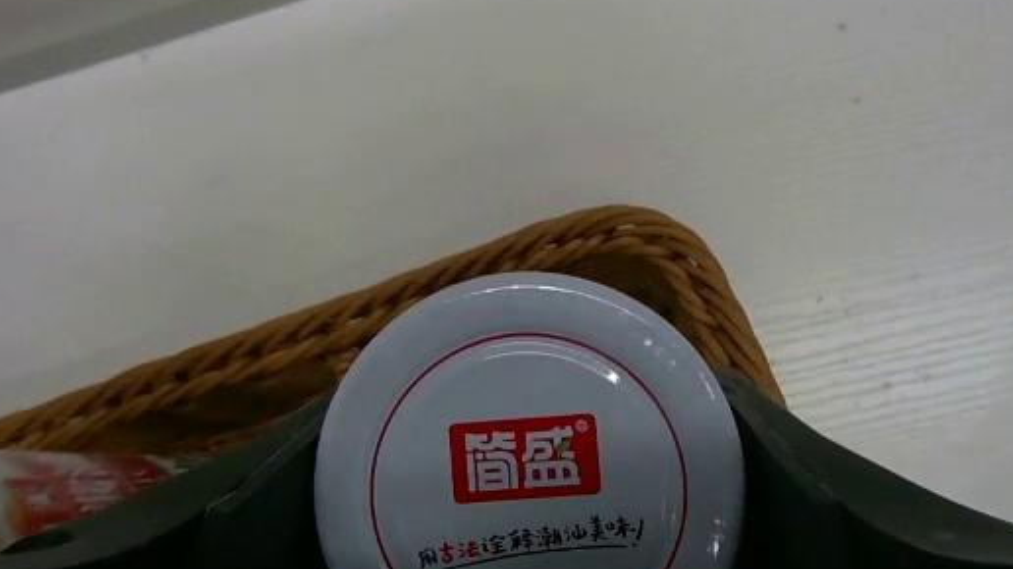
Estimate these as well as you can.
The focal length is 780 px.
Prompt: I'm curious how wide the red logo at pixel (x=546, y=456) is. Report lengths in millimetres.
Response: about 10mm

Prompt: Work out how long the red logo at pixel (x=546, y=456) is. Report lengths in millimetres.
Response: about 19mm

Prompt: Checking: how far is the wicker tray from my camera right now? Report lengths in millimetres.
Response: about 261mm

